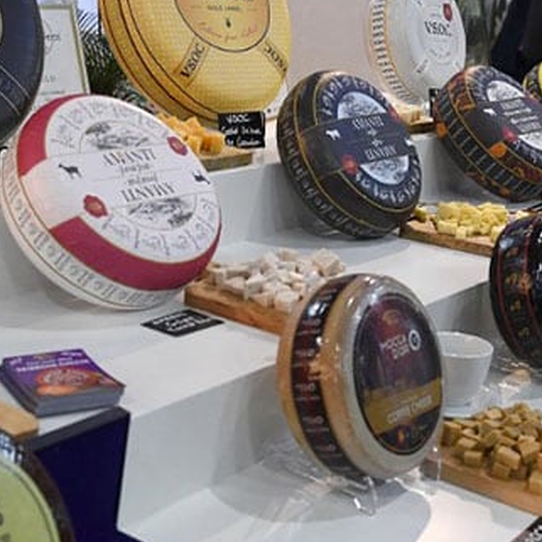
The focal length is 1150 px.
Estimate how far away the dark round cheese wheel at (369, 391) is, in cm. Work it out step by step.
Endpoints: (359, 273), (360, 482)
True size ≈ 28.5 cm
Size in pixels = √((360 − 359)² + (482 − 273)²) = 209 px
Depth = focal length × true size / size in pixels = 1150 × 28.5 / 209 = 156.8 cm
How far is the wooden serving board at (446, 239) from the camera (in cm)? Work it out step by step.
Endpoints: (402, 228), (492, 249)
True size ≈ 19.8 cm
Size in pixels = √((492 − 402)² + (249 − 228)²) = 92 px
Depth = focal length × true size / size in pixels = 1150 × 19.8 / 92 = 247.5 cm
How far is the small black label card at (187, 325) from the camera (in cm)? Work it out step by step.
Endpoints: (141, 325), (223, 321)
True size ≈ 13.3 cm
Size in pixels = √((223 − 141)² + (325 − 321)²) = 82 px
Depth = focal length × true size / size in pixels = 1150 × 13.3 / 82 = 186.5 cm
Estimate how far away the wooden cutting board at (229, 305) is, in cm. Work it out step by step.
Endpoints: (184, 290), (284, 326)
True size ≈ 17.6 cm
Size in pixels = √((284 − 184)² + (326 − 290)²) = 106 px
Depth = focal length × true size / size in pixels = 1150 × 17.6 / 106 = 190.9 cm
